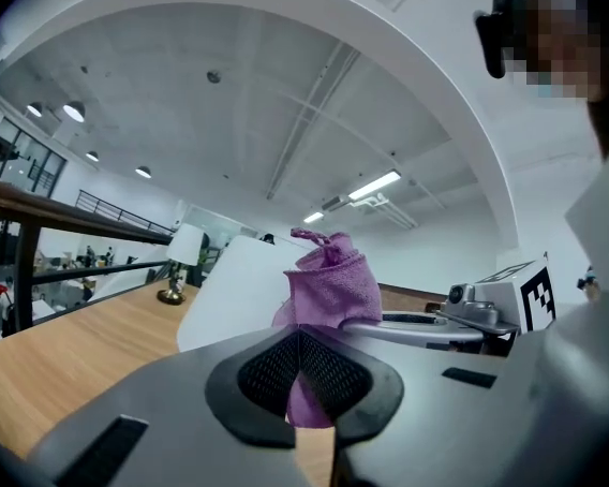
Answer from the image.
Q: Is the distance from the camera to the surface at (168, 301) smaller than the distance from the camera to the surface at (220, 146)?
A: Yes
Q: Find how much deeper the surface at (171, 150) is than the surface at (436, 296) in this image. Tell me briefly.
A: Around 6.2 feet, I think.
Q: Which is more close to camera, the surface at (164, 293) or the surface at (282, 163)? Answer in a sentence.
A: The surface at (164, 293) is nearer.
